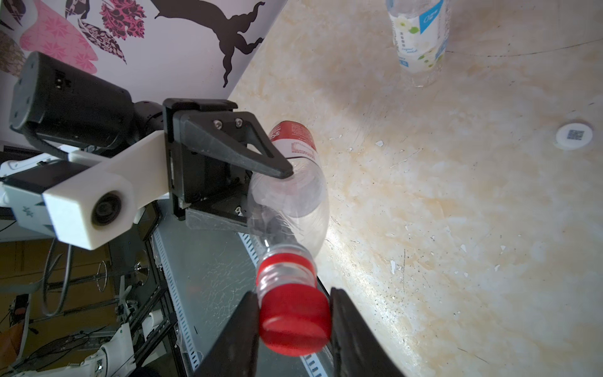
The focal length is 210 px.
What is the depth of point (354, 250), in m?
0.40
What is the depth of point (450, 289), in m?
0.32
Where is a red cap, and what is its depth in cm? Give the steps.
Pixel: (294, 312)
Edges: (295, 284), (295, 356)
Size in pixels = 356 - 284 = 72 px
Actual size ≈ 2.9 cm
Distance from the camera = focal length * actual size / size in pixels = 210 * 2.9 / 72 = 8.5 cm
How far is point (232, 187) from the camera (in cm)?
21.7
